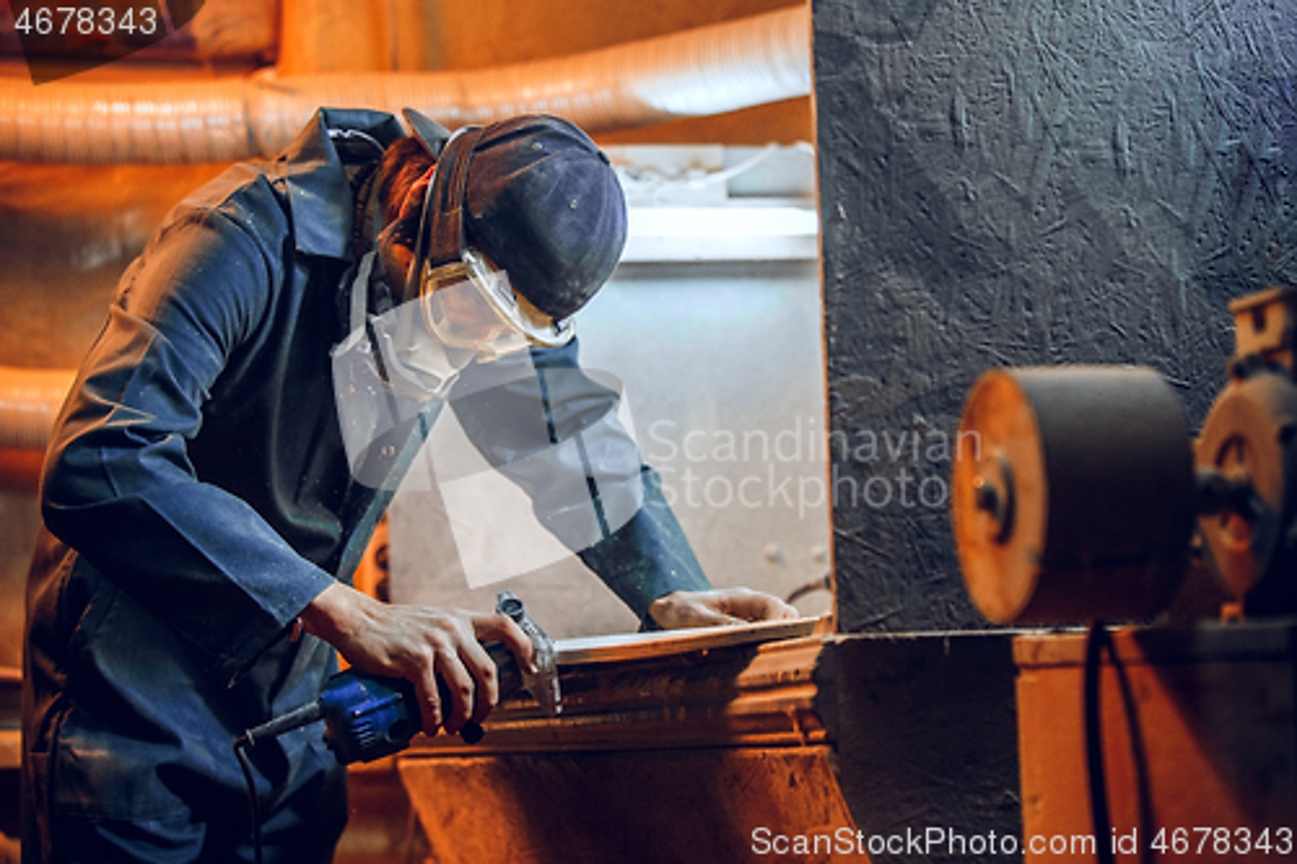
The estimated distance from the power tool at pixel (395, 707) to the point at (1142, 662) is 0.70 meters.
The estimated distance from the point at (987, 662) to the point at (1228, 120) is 0.55 meters.
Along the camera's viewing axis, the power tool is 1.27 meters out.
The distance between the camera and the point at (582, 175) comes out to 1.51 meters.
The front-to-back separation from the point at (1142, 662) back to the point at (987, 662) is 0.27 meters.
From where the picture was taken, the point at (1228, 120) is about 1.22 meters away.
